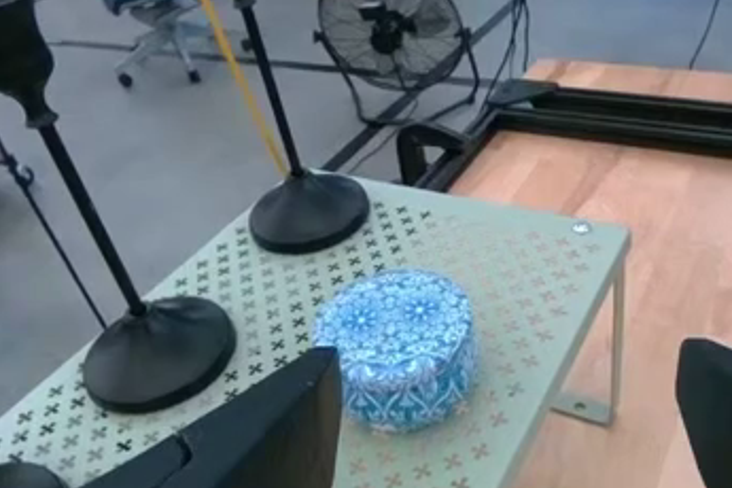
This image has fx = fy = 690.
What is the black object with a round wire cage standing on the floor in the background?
It is a fan.

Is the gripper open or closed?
The gripper is open.

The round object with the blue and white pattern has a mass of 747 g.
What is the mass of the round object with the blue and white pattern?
Its mass is 747 g.

does the blue patterned puck at pixel <402, 346> fall within 30 cm of gripper tips
yes

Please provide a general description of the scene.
A pale green metal stand with cross-shaped perforations rests partly over a light wooden surface and holds a round blue patterned object and two black stands with round bases. The dark jaws of a gripper are visible near the bottom of the view. A black fan and part of a wheeled chair stand on the grey floor in the background.

